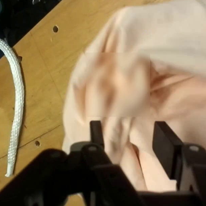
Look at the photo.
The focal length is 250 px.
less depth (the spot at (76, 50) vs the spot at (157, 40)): The spot at (157, 40).
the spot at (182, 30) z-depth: 8.7 in.
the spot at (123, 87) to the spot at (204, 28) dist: 3.3 in.
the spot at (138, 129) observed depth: 9.0 in.
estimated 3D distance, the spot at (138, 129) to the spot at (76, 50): 5.8 in.
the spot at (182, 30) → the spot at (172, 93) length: 2.2 in.
